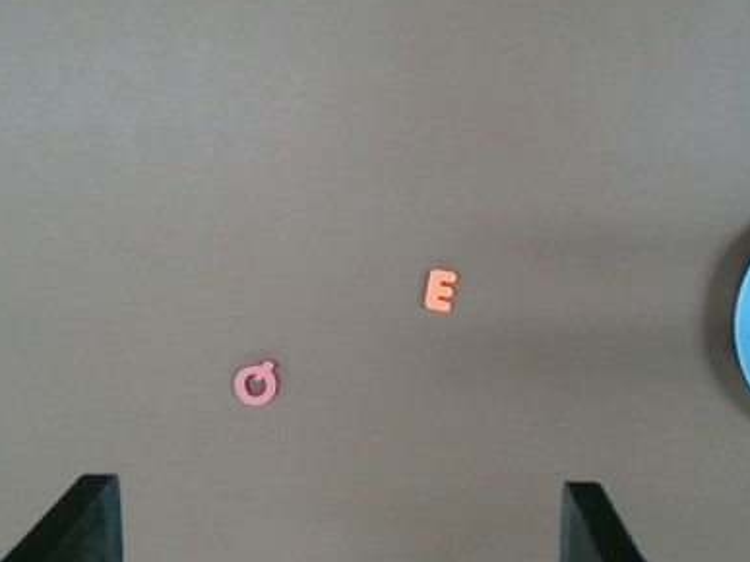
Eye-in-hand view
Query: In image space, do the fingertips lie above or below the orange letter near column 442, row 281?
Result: In the 2D image, the fingertips are below the orange letter near column 442, row 281.
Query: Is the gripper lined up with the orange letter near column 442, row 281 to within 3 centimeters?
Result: no
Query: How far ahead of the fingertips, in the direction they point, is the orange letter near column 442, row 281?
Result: Still 42.2 centimeters.
